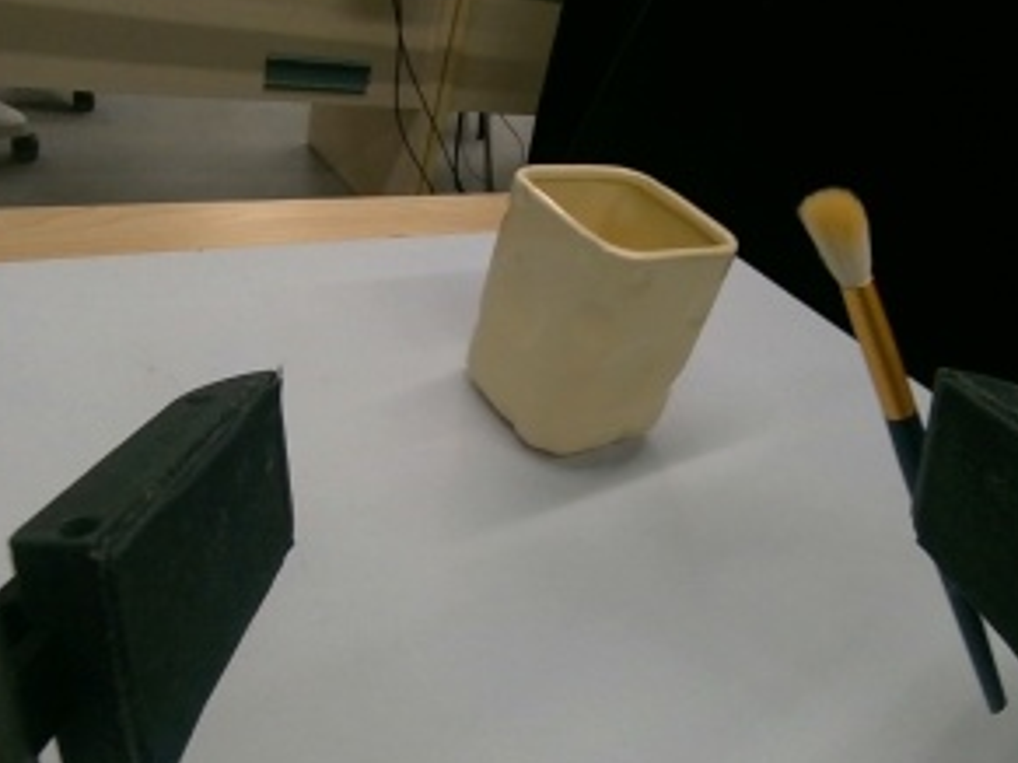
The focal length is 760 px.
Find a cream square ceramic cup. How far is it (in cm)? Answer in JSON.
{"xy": [610, 264], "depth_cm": 28.6}
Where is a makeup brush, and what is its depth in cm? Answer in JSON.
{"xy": [830, 211], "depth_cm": 15.6}
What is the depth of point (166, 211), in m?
0.469
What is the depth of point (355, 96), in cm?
150.7
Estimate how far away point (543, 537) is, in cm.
30.5
